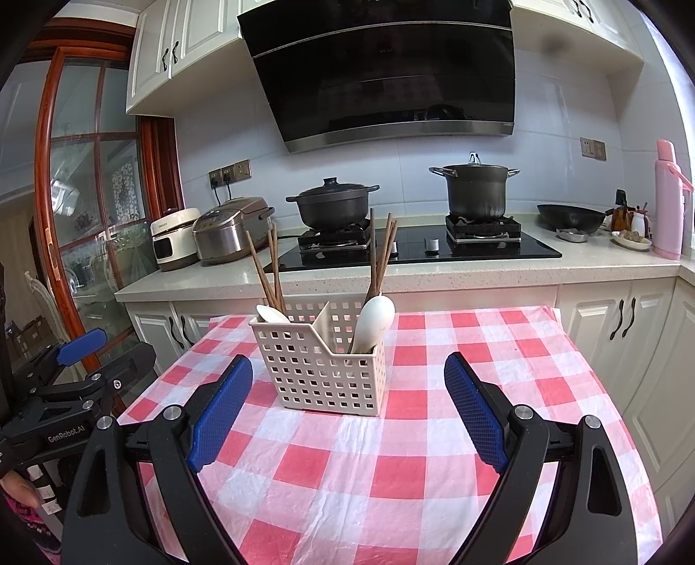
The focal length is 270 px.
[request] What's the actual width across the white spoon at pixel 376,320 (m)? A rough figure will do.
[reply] 0.03 metres
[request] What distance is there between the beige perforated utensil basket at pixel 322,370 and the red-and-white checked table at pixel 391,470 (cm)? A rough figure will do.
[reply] 14 centimetres
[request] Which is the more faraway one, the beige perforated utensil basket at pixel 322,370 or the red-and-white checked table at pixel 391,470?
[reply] the beige perforated utensil basket
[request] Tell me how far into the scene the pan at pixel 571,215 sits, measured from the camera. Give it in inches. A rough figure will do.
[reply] 27 inches
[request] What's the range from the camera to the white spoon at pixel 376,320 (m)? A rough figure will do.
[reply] 0.28 metres
